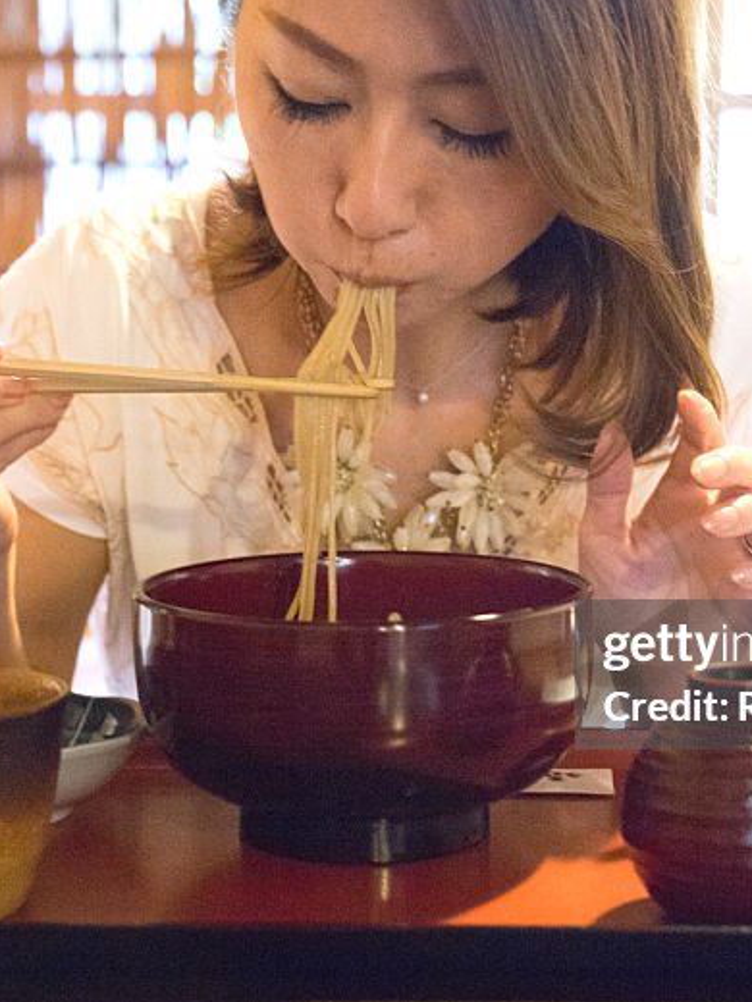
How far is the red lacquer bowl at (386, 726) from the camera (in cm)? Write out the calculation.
Opposite edges: (139, 706), (582, 706)
True size ~ 21.1 cm
Apparent size = 582 - 139 = 443 px
Focal length ~ 1660 px
Distance from the camera = focal length * true size / apparent size = 1660 * 21.1 / 443 = 79.1 cm
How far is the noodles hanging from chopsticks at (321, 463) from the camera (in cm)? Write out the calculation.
Opposite edges: (368, 289), (287, 620)
True size ~ 23.2 cm
Apparent size = sqrt((368 - 287)**2 + (620 - 289)**2) = 341 px
Distance from the camera = focal length * true size / apparent size = 1660 * 23.2 / 341 = 112.9 cm
